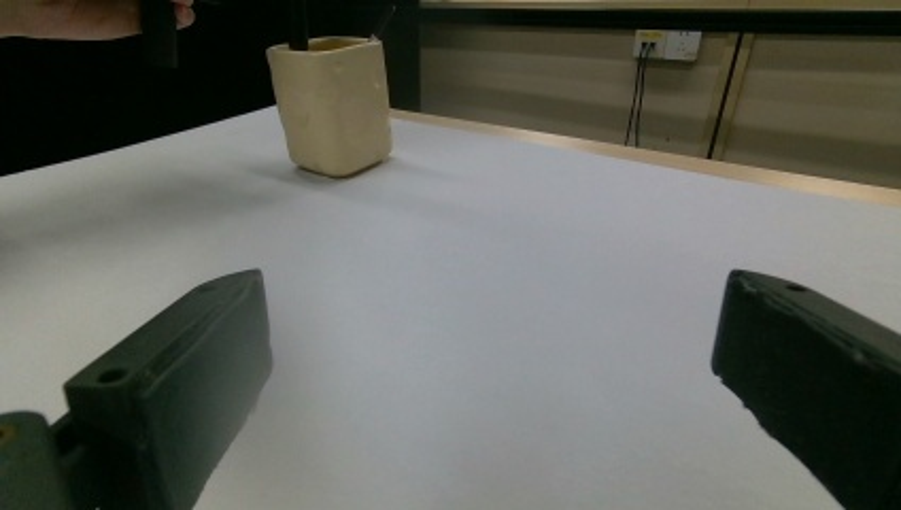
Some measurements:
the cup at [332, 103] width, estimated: 98 millimeters
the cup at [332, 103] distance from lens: 381 millimeters
